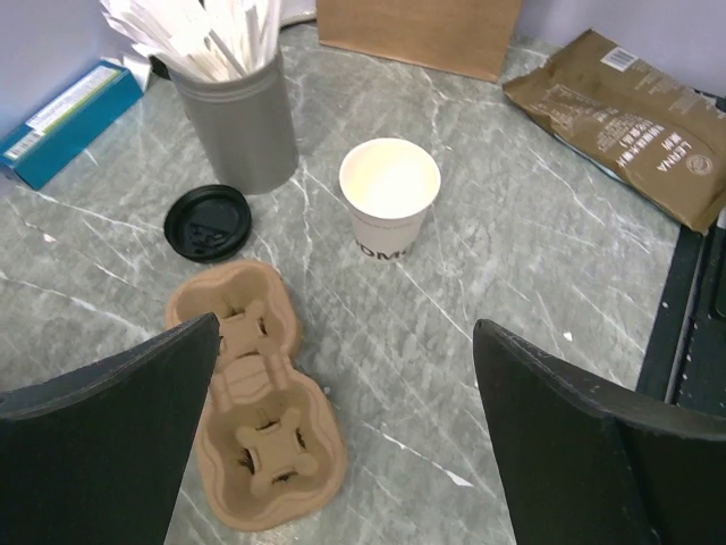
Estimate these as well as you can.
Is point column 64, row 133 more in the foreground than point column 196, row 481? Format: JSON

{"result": false}

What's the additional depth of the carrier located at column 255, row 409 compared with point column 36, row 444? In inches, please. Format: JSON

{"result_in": 11.3}

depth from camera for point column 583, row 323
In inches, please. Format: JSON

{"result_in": 17.6}

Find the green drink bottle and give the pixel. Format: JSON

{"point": null}

